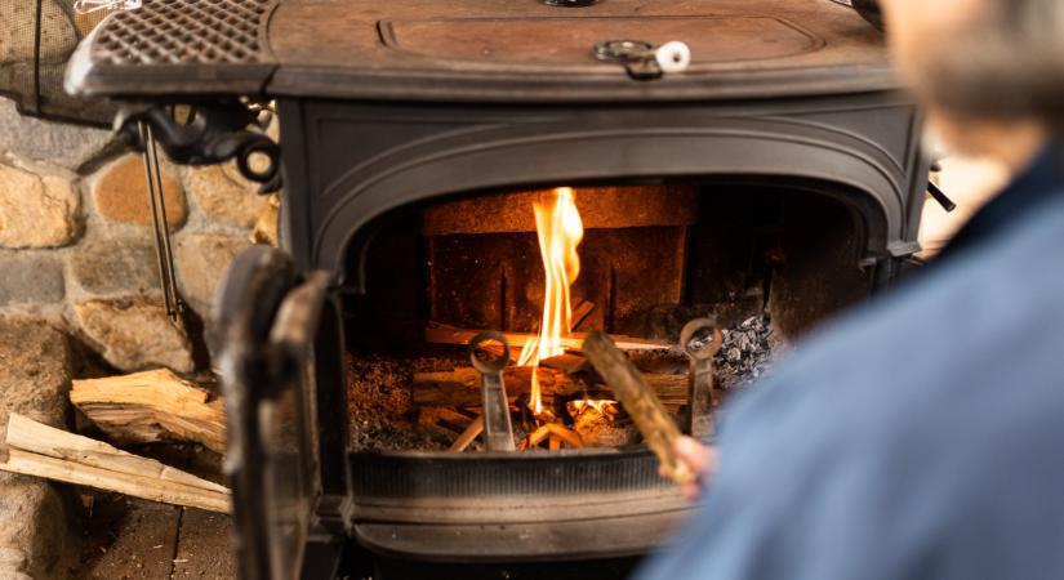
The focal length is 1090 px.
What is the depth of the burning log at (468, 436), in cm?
171.7
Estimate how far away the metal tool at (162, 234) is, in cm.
183.4
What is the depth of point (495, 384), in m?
1.626
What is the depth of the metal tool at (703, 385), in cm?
160.1
